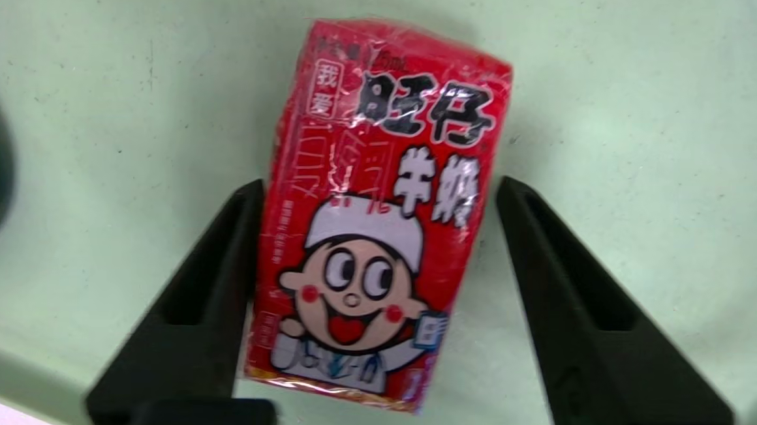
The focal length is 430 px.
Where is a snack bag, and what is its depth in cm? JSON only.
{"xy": [389, 124], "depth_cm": 8.5}
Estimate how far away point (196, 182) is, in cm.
12.1
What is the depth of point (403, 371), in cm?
9.8
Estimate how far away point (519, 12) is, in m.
0.101
